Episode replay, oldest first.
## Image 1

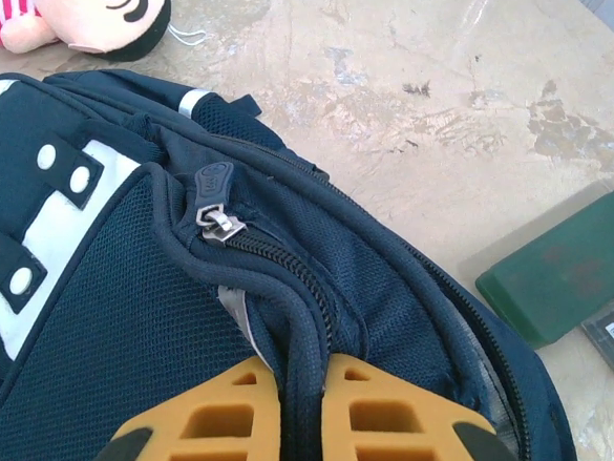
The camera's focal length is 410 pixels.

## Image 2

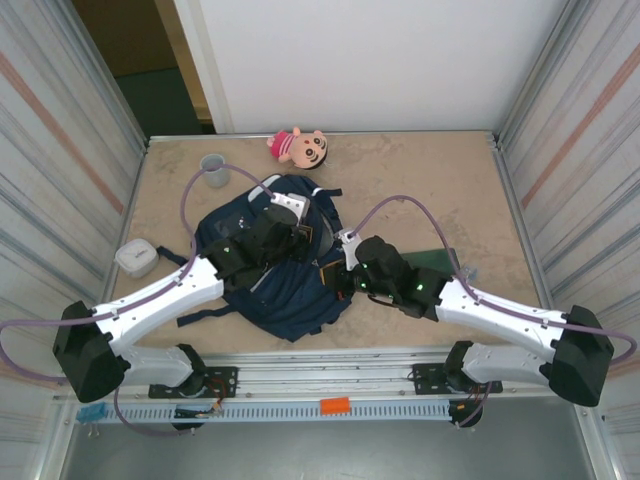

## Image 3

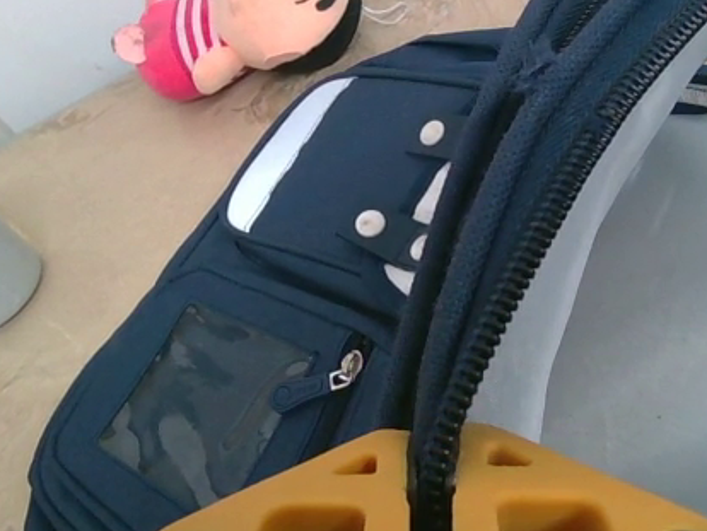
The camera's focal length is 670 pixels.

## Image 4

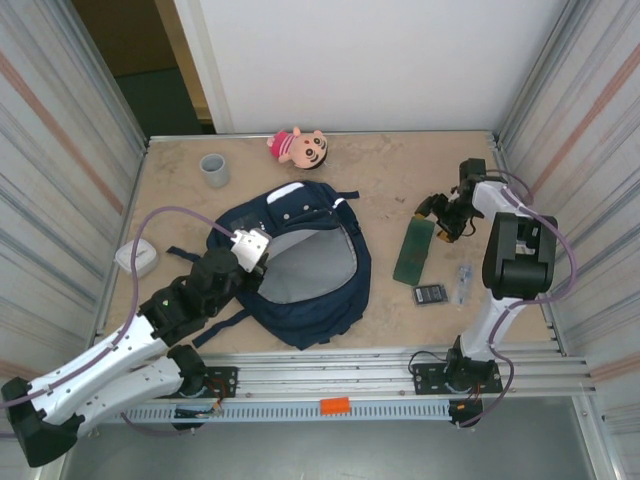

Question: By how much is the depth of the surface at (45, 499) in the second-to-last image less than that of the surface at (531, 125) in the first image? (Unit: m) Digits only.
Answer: 0.115

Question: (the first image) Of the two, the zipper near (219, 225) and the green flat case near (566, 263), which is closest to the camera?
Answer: zipper

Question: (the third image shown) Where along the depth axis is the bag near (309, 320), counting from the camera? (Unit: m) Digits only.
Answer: 0.323

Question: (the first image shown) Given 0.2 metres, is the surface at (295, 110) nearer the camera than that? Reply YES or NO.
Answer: NO.

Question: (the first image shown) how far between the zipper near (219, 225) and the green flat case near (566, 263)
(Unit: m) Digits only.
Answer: 0.332

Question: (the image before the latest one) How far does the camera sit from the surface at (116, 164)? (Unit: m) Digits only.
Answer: 0.526

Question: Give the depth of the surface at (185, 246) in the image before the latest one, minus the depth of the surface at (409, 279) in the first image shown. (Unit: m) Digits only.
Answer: 0.267

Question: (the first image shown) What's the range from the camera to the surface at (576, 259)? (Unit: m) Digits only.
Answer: 0.343

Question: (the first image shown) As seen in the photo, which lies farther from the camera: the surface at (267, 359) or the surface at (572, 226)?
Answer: surface at (572, 226)

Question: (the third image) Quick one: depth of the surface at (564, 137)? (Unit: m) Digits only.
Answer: 0.078

